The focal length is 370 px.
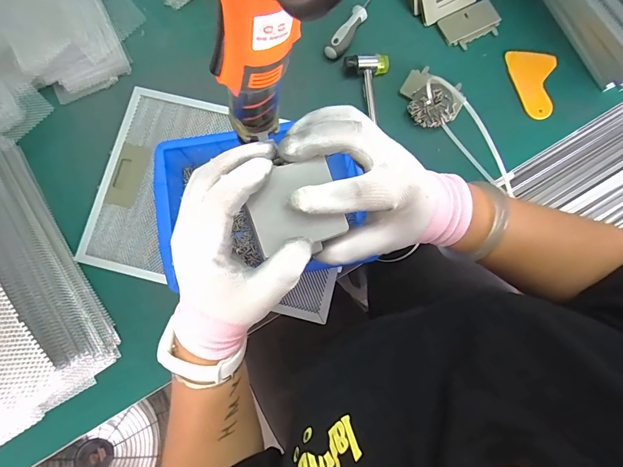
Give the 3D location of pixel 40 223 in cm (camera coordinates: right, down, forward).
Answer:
(-35.1, -1.3, 46.4)

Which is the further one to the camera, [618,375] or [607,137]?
[607,137]

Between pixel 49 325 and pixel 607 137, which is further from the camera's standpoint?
pixel 607 137

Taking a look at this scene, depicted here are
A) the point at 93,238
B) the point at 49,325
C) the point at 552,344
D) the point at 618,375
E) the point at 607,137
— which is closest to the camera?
the point at 618,375

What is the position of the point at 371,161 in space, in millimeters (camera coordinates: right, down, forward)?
(41, -49, 247)

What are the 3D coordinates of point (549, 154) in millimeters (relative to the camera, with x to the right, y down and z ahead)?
(552, -184, 859)

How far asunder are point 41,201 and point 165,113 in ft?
0.67

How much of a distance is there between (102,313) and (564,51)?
2.404ft

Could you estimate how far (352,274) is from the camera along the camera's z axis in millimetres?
1191

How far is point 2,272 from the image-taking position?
1.198 feet

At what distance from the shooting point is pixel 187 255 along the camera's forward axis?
9.56 inches

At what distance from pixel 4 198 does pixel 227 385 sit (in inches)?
14.55

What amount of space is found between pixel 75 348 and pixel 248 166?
339 mm

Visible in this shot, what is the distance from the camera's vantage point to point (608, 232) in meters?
0.34

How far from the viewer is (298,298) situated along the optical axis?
47.3 centimetres

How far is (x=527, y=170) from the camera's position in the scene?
908 millimetres

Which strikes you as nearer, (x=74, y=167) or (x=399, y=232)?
(x=399, y=232)

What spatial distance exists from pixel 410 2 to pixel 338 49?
13.5cm

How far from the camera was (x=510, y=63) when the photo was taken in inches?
20.65

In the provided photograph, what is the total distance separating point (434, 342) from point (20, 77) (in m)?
0.57

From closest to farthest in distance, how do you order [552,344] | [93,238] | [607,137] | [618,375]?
[618,375] < [552,344] < [93,238] < [607,137]

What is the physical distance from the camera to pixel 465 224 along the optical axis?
0.31m

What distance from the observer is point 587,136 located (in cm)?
79.0
